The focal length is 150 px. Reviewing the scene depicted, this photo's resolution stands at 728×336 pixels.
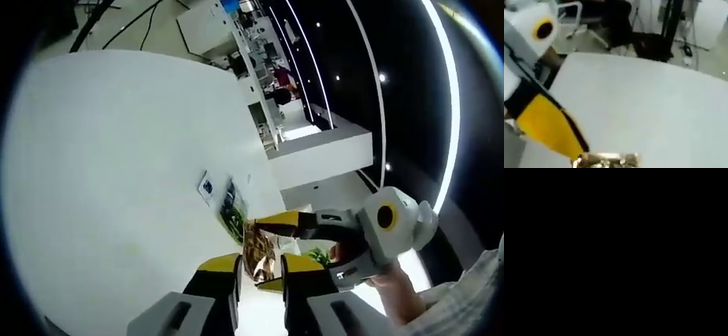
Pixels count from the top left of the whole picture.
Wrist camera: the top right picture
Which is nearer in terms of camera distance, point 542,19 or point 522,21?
point 522,21

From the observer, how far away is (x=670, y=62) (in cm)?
152.3

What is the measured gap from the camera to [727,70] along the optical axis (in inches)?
61.30

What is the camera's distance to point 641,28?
1.732 meters

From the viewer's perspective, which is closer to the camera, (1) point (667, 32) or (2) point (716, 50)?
(1) point (667, 32)

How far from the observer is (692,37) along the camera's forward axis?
1.660m

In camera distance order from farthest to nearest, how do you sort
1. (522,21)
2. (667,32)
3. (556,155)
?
(667,32) > (556,155) > (522,21)

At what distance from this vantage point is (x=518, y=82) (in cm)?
9.5

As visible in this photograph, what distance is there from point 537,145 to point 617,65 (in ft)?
0.818

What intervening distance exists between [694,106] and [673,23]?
1.273 feet

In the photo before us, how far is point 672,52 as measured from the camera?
1642 millimetres

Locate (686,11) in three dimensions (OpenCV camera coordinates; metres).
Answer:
(0.867, -0.959, 1.615)

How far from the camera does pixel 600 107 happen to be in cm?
28.7

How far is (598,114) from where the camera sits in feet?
0.912

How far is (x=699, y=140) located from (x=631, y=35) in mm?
1423

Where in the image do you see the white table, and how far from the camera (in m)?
[701,126], 0.267 m

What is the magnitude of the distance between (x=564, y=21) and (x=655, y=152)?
139.9cm

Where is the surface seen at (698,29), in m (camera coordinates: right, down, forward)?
(0.968, -0.700, 1.546)
